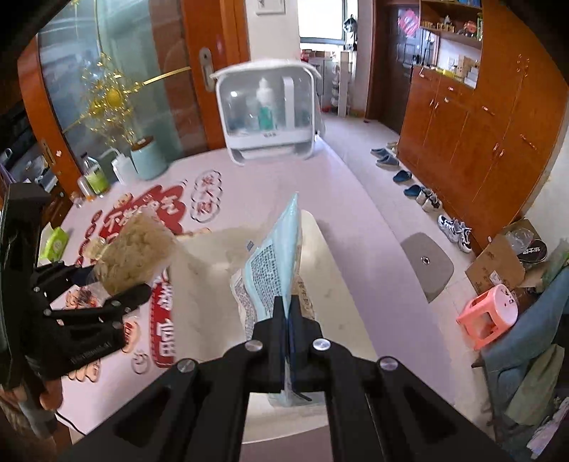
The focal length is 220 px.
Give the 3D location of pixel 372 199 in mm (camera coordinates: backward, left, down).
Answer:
(-1570, -682, -354)

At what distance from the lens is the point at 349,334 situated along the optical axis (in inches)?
11.10

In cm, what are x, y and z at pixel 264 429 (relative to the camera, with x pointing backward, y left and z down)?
(-21.1, 2.7, 24.8)

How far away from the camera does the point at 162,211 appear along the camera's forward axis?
522 millimetres

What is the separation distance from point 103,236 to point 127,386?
446 mm

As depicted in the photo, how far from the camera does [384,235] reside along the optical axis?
17.09 inches

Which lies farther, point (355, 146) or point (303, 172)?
point (355, 146)

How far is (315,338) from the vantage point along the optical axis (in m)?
0.085

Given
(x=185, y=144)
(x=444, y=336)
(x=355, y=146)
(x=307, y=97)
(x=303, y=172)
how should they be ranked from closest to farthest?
(x=307, y=97) → (x=303, y=172) → (x=185, y=144) → (x=444, y=336) → (x=355, y=146)

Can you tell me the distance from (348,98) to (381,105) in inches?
19.68

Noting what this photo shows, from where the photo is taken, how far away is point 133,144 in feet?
1.789

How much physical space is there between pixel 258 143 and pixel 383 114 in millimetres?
2946

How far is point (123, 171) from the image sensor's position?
56.8 centimetres

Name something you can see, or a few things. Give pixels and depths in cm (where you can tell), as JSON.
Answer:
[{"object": "white tray", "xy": [213, 284], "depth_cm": 38.2}, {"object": "pink stool", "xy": [487, 316]}, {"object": "light blue snack pouch", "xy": [273, 270], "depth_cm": 13.5}]

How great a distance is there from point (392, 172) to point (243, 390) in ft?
7.066

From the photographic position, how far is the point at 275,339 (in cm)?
8.6

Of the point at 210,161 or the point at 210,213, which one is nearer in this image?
the point at 210,213

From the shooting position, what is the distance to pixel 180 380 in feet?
0.186
